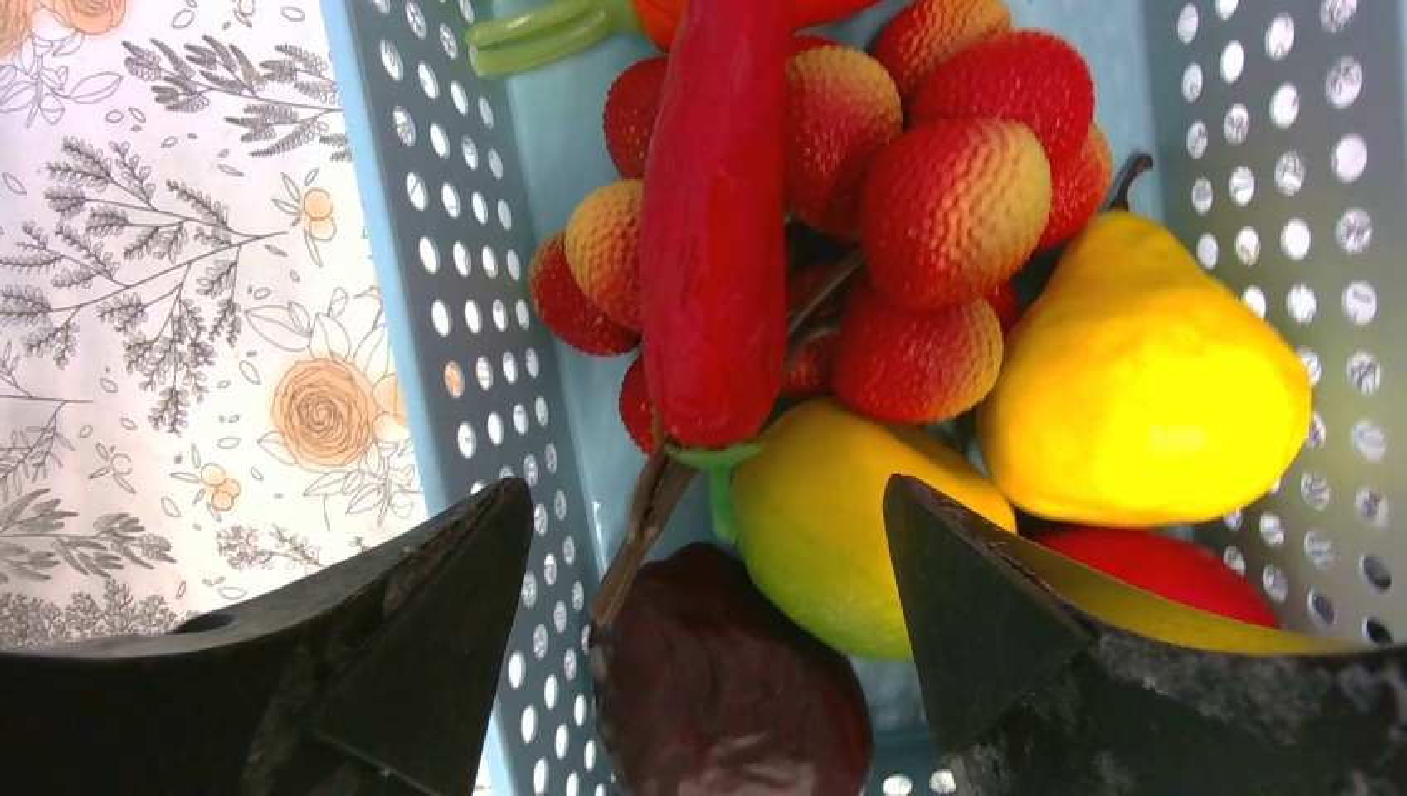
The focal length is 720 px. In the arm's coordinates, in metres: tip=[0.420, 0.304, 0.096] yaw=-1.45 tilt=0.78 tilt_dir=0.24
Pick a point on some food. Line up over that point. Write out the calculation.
Food: at (913, 350)
Going straight down, the gripper lands at: (715, 478)
Error right in the picture ≈ 0.044 m
Error up in the picture ≈ 0.029 m
Picture right, in the arm's axes = (cos(yaw), sin(yaw)) = (cos(-1.45), sin(-1.45)) = (0.121, -0.993)
Picture up, in the arm's axes = (-sin(yaw), cos(yaw)) = (0.993, 0.121)
Move = error right · picture right + error up · picture up = 0.044 · (0.121, -0.993) + 0.029 · (0.993, 0.121) = (0.034, -0.040) m
Target = tip + move = (0.420, 0.304) + (0.034, -0.040) = (0.454, 0.264) m
Length of the move = √(0.034² + (-0.040)²) = 0.052 m
Already lined up (within 0.02 m)? 0.052 ≥ 0.02, so no
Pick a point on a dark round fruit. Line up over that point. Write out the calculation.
Dark round fruit: at (730, 697)
Going straight down, the gripper lands at: (715, 478)
Error right in the picture ≈ 0.003 m
Error up in the picture ≈ -0.057 m
Picture right, in the arm's axes = (cos(yaw), sin(yaw)) = (cos(-1.45), sin(-1.45)) = (0.121, -0.993)
Picture up, in the arm's axes = (-sin(yaw), cos(yaw)) = (0.993, 0.121)
Move = error right · picture right + error up · picture up = 0.003 · (0.121, -0.993) + (-0.057) · (0.993, 0.121) = (-0.056, -0.010) m
Target = tip + move = (0.420, 0.304) + (-0.056, -0.010) = (0.364, 0.294) m
Length of the move = √((-0.056)² + (-0.010)²) = 0.057 m
Already lined up (within 0.02 m)? 0.057 ≥ 0.02, so no
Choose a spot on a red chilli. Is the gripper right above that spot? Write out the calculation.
Red chilli: at (715, 216)
Going straight down, the gripper lands at: (715, 478)
Error right in the picture ≈ 0.003 m
Error up in the picture ≈ 0.055 m
Picture right, in the arm's axes = (cos(yaw), sin(yaw)) = (cos(-1.45), sin(-1.45)) = (0.121, -0.993)
Picture up, in the arm's axes = (-sin(yaw), cos(yaw)) = (0.993, 0.121)
Move = error right · picture right + error up · picture up = 0.003 · (0.121, -0.993) + 0.055 · (0.993, 0.121) = (0.055, 0.004) m
Target = tip + move = (0.420, 0.304) + (0.055, 0.004) = (0.475, 0.308) m
Length of the move = √(0.055² + 0.004²) = 0.055 m
Lined up (within 0.02 m)? 0.055 ≥ 0.02, so no
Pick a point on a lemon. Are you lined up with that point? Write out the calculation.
Lemon: at (838, 513)
Going straight down, the gripper lands at: (715, 478)
Error right in the picture ≈ 0.028 m
Error up in the picture ≈ -0.007 m
Picture right, in the arm's axes = (cos(yaw), sin(yaw)) = (cos(-1.45), sin(-1.45)) = (0.121, -0.993)
Picture up, in the arm's axes = (-sin(yaw), cos(yaw)) = (0.993, 0.121)
Move = error right · picture right + error up · picture up = 0.028 · (0.121, -0.993) + (-0.007) · (0.993, 0.121) = (-0.004, -0.029) m
Target = tip + move = (0.420, 0.304) + (-0.004, -0.029) = (0.416, 0.275) m
Length of the move = √((-0.004)² + (-0.029)²) = 0.029 m
Lined up (within 0.02 m)? 0.029 ≥ 0.02, so no
